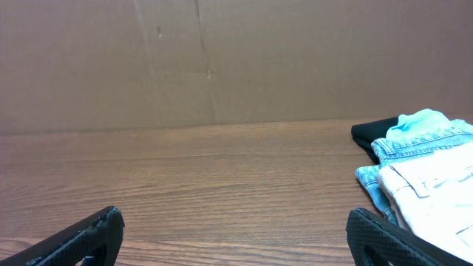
* **hand lateral shift for the denim shorts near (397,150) (mm):** 251 right
* **forward fingertip travel left to the denim shorts (mm):** 253
